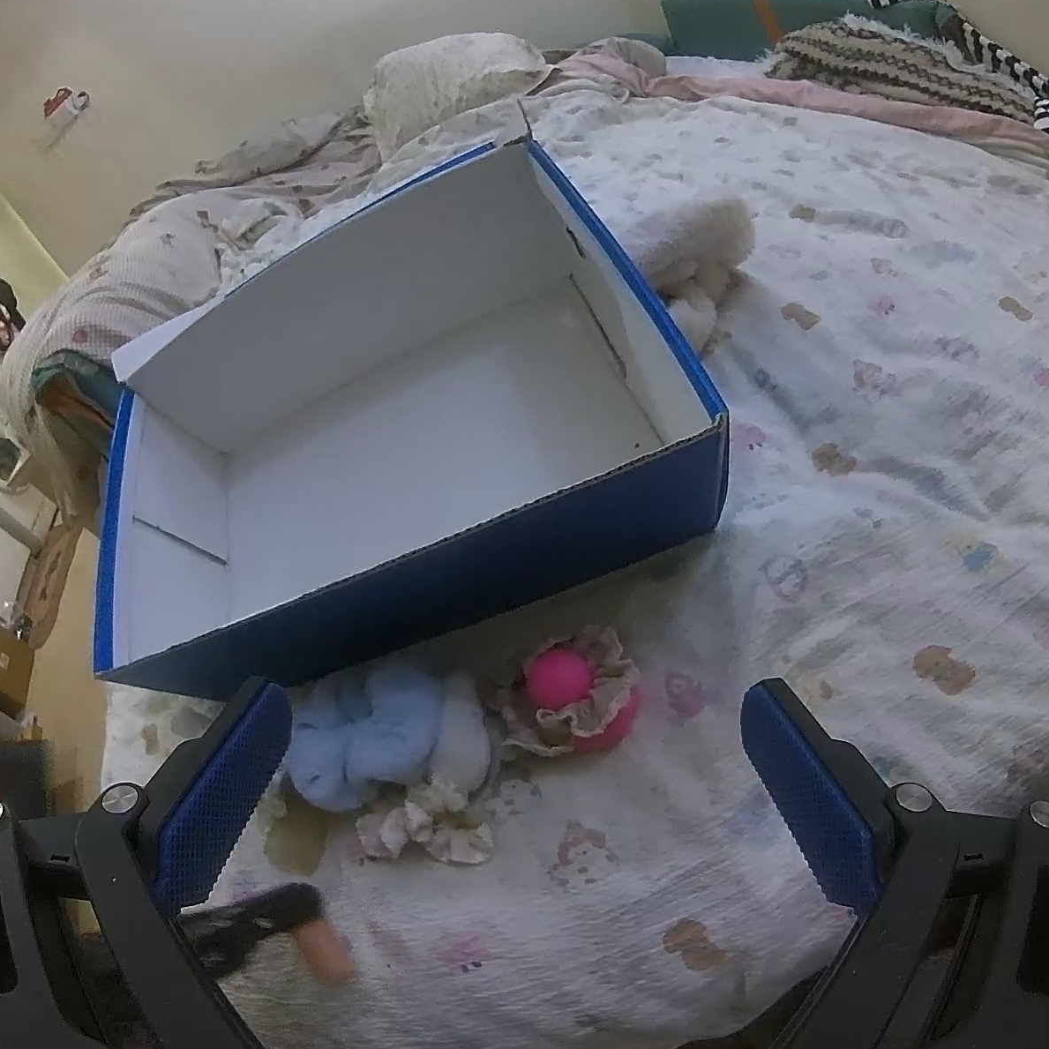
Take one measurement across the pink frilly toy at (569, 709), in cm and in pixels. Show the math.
Real size ≈ 5.1 cm
Opposite edges: (558, 638), (577, 751)
Size in pixels = √((577 - 558)² + (751 - 638)²) = 115 px
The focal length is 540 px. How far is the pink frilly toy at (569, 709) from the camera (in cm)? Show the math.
Distance = focal length × real size / size in pixels = 540 × 5.1 / 115 = 23.9 cm
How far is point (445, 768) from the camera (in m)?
0.219
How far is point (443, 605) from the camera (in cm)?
24.7
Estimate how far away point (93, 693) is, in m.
1.197
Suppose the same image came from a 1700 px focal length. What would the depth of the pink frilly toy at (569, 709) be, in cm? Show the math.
Distance = focal length × real size / size in pixels = 1700 × 5.1 / 115 = 75.4 cm
